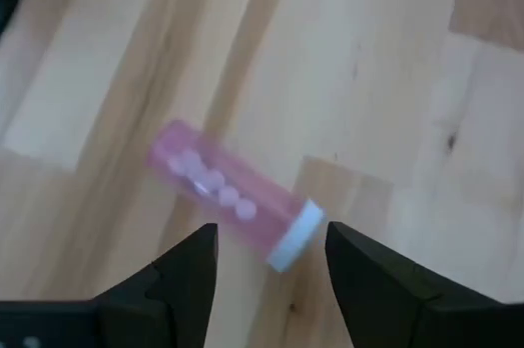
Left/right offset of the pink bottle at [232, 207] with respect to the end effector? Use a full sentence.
The side-to-side move that centers the gripper on the pink bottle at [232, 207] is 0.014 m to the left.
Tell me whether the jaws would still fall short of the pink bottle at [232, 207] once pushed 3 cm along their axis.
No
